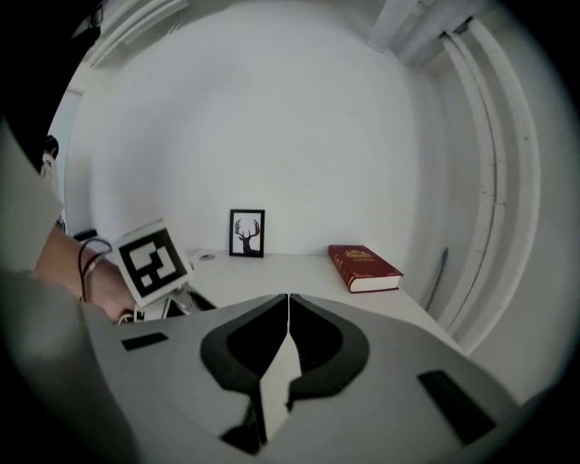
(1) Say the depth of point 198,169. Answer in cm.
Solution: I'd say 52.8 centimeters.
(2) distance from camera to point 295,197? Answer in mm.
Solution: It's about 554 millimeters away.
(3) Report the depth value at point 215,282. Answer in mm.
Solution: Depth: 366 millimeters.
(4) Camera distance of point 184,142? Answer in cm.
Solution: About 49.7 centimeters from the camera.
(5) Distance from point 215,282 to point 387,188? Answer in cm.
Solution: Roughly 77.0 centimeters in a straight line.
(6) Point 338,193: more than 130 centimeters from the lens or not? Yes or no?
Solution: No
